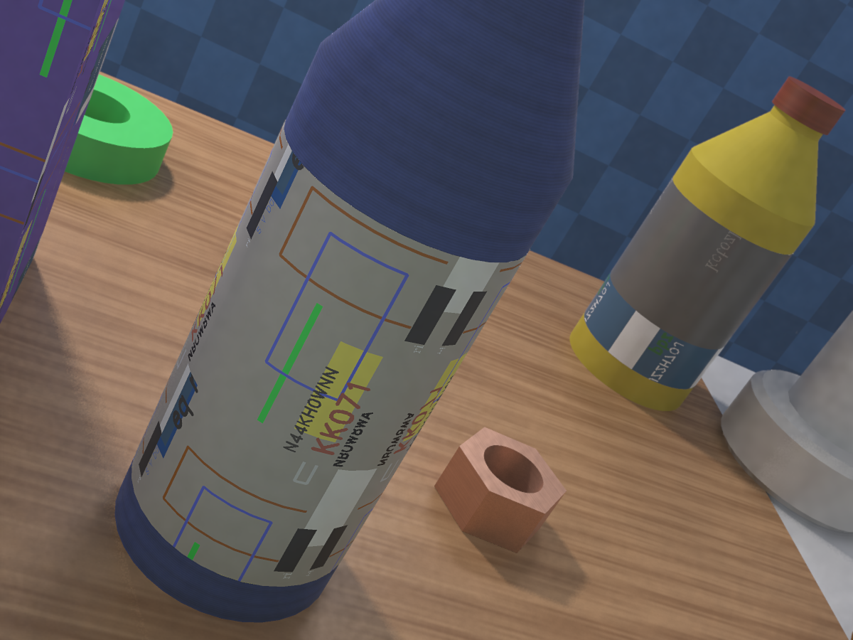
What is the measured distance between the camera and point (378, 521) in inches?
13.85

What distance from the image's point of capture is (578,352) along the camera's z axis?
536 millimetres

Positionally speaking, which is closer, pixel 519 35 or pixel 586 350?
pixel 519 35

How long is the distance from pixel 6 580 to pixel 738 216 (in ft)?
1.139

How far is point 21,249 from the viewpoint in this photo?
31.3 centimetres

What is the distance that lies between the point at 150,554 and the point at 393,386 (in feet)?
0.286

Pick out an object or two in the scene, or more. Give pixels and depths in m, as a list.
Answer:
- nut (493, 499): 0.362 m

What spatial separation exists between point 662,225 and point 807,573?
17.2 centimetres

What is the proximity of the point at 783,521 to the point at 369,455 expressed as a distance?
30.2cm

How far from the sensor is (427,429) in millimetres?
413

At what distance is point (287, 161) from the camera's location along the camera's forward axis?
0.241 m

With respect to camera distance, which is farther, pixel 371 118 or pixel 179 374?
pixel 179 374

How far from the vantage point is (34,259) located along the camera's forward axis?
383 millimetres

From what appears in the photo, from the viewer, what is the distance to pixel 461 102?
0.724 feet

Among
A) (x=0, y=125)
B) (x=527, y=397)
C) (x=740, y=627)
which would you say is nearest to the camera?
(x=0, y=125)

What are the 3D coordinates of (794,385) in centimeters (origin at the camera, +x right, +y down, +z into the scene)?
(18.7, 3.4, 53.2)

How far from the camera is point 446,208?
227 millimetres

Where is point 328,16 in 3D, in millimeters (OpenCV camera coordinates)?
(-76, -237, 818)
